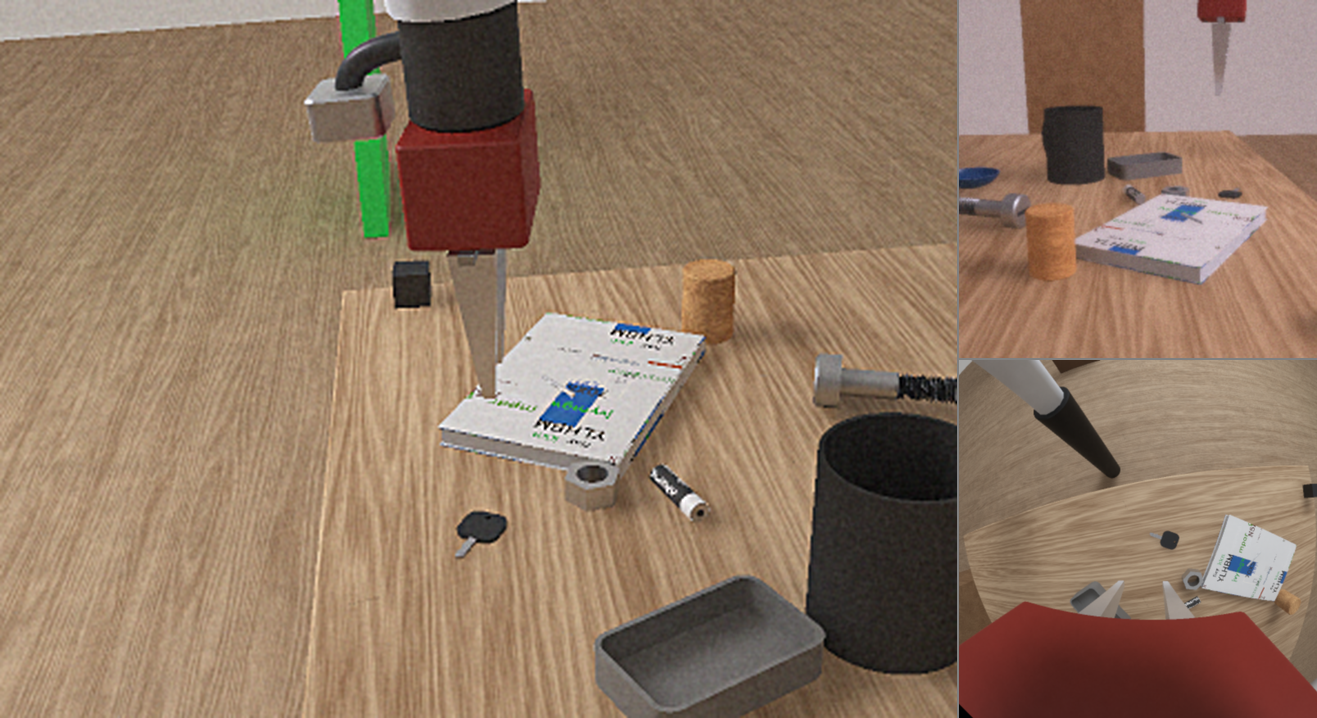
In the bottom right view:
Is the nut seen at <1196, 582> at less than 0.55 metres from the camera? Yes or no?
yes
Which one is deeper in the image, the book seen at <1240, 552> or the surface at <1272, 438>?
The surface at <1272, 438> is further away.
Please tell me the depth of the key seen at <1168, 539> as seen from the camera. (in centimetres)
The key seen at <1168, 539> sits about 26.4 centimetres away.
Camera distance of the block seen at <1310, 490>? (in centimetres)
Close to 20.3 centimetres.
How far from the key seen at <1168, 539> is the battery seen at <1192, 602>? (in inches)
Roughly 4.9 inches.
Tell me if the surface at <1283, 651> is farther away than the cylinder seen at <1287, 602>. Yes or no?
yes
